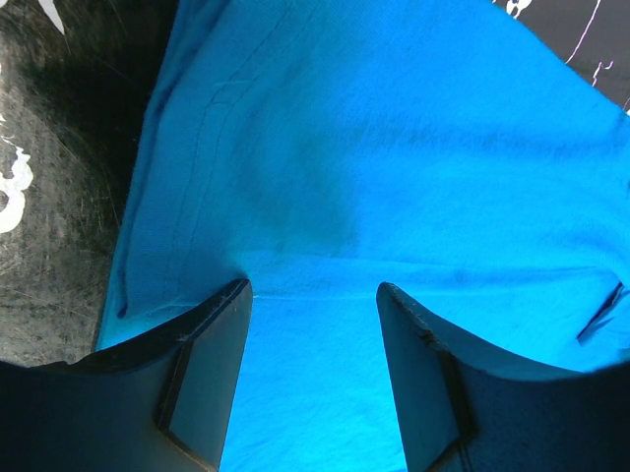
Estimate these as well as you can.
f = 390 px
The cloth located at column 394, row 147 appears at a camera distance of 5.9 in.
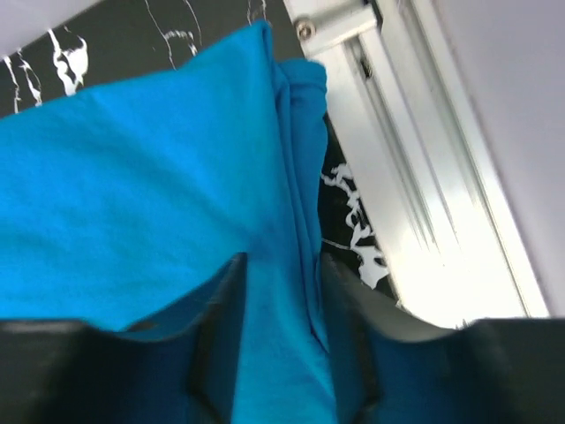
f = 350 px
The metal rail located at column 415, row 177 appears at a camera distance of 6.5 in.
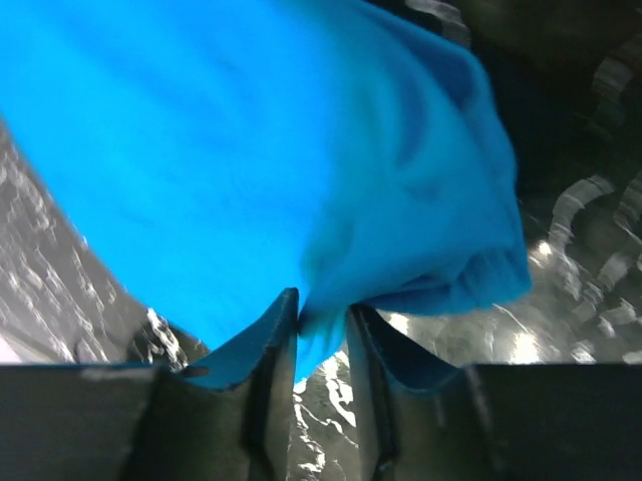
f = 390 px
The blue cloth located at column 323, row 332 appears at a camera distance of 5.9 in.
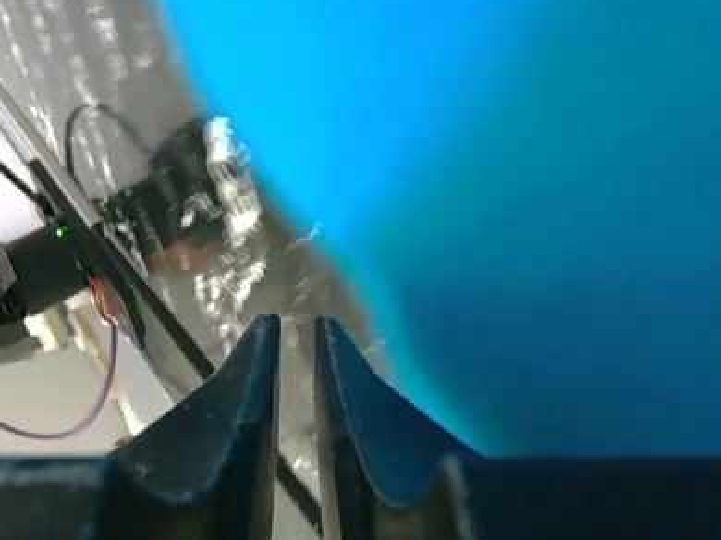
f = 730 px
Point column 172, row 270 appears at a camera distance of 15.1 in.
